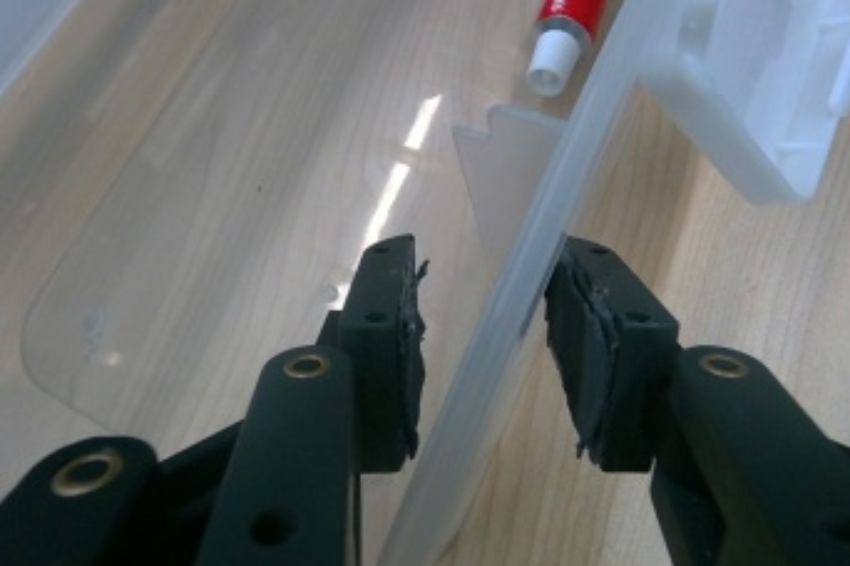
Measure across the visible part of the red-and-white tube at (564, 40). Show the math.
True span: about 1.7 cm
Edge pixels: (541, 33), (588, 48)
Apparent span = sqrt((588 - 541)^2 + (48 - 33)^2) = 49 px
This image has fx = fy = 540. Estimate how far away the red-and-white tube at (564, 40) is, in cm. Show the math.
Depth = focal length * true span / apparent span = 540 * 1.7 / 49 = 18.7 cm
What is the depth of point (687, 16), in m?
0.086
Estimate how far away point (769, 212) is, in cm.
16.8
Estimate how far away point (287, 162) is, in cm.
20.1
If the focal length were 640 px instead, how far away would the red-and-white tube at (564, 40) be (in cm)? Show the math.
Depth = focal length * true span / apparent span = 640 * 1.7 / 49 = 22.2 cm
